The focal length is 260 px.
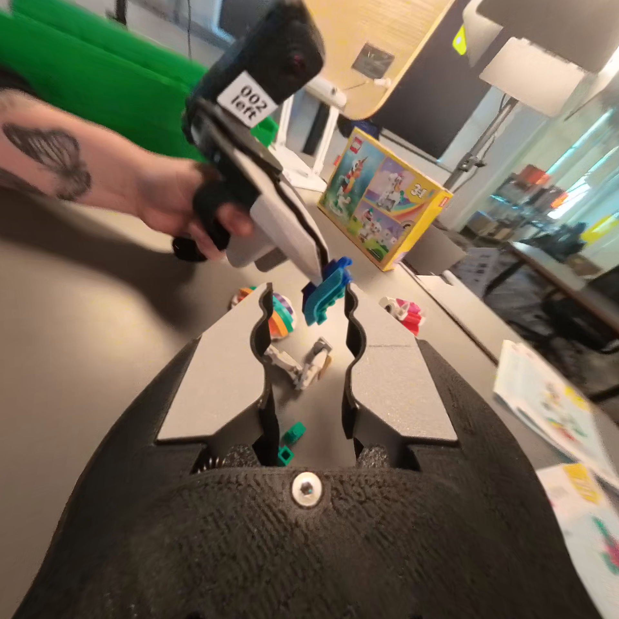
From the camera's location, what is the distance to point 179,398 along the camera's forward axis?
0.07 meters

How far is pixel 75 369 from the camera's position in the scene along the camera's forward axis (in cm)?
15.5

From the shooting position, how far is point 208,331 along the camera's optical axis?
0.324 ft

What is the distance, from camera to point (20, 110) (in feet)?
0.65

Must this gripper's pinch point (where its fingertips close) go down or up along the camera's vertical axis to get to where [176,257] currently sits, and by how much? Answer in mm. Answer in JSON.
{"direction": "up", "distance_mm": 38}

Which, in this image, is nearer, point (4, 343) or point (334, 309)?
point (4, 343)

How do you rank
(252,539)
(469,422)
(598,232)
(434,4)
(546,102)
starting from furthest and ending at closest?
(598,232)
(546,102)
(434,4)
(469,422)
(252,539)

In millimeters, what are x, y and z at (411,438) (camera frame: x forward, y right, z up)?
(63, 25, -31)

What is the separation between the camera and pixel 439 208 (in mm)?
389

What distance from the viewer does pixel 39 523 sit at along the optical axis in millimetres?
111

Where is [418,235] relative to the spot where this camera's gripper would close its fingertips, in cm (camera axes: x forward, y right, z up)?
(25.9, 17.3, 10.4)

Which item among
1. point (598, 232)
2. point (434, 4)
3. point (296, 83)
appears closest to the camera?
point (296, 83)

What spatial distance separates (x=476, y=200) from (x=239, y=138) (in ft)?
18.19

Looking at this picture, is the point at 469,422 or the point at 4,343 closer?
the point at 469,422

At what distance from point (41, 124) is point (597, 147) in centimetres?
717.2

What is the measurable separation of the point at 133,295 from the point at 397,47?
1.745ft

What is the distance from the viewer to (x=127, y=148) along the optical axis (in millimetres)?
215

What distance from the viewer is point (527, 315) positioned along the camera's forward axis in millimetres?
3255

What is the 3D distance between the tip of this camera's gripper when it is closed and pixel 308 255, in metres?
0.02

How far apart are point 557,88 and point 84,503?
85.1cm

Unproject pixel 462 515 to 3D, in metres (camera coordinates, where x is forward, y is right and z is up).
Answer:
(0.047, 0.027, -0.037)

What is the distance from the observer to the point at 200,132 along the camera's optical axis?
16.7 cm

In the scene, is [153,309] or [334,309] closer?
[153,309]

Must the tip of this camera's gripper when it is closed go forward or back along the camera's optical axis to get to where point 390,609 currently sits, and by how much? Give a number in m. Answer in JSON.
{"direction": "back", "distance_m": 0.116}

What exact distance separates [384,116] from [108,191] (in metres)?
1.84

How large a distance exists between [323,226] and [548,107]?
21.17 inches

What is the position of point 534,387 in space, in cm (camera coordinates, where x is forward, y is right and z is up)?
(36.4, 31.5, -11.0)
